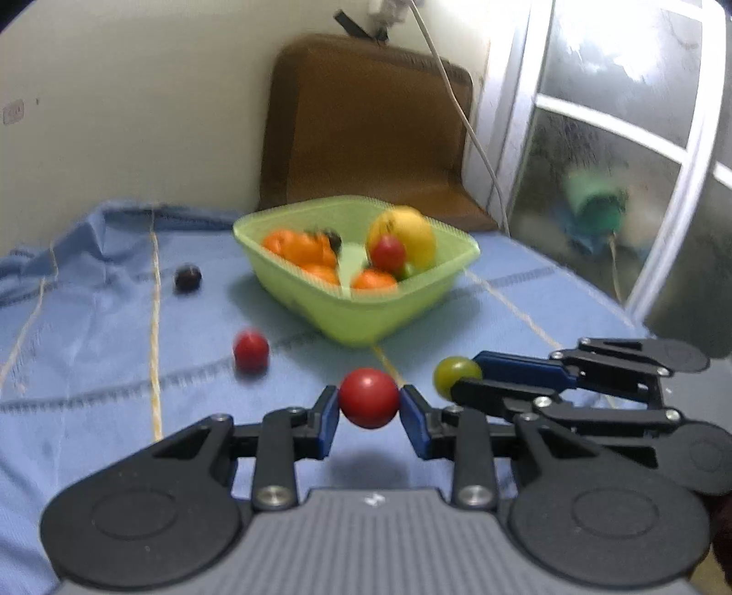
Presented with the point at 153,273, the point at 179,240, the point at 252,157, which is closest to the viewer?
the point at 153,273

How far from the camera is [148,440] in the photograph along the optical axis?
0.15m

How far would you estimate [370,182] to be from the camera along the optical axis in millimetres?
488

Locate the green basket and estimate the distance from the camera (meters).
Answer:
(366, 316), 0.209 meters

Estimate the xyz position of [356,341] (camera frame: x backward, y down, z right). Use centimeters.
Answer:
(-23.2, 1.9, -1.3)

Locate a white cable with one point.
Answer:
[460, 111]

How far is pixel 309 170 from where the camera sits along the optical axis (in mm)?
427

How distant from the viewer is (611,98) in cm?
36.7

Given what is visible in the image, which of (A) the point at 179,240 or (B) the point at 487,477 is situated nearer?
(B) the point at 487,477

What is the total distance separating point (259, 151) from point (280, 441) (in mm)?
412

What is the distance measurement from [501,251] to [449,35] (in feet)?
1.25

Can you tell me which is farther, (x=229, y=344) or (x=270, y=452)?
(x=229, y=344)

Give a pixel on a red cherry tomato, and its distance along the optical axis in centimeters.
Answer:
(368,397), 13.4 centimeters

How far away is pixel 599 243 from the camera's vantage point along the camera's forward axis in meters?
0.48

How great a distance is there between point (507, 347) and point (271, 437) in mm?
220

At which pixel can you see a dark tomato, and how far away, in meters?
[187, 277], 0.261 meters

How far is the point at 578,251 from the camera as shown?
52.6 centimetres

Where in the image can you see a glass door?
(617,137)

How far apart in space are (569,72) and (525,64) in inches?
3.51

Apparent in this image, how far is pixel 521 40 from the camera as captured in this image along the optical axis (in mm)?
431

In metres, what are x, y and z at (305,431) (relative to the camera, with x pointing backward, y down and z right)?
(-0.101, 0.037, -0.022)

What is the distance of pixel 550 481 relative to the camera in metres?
0.06

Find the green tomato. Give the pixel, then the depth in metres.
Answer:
(453, 376), 0.168 metres
